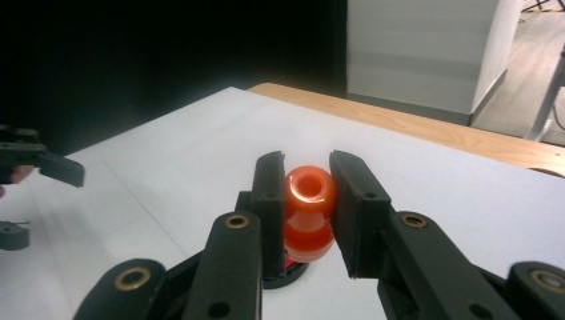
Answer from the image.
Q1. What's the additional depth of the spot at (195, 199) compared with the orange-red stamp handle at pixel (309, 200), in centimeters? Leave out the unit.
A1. 24.1

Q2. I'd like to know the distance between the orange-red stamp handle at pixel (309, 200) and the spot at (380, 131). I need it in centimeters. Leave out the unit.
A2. 34.1

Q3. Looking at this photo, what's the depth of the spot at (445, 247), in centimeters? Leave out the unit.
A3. 6.1

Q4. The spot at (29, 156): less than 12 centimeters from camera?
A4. No

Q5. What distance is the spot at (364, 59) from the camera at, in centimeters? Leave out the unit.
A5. 169.4

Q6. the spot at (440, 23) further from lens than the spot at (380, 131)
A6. Yes

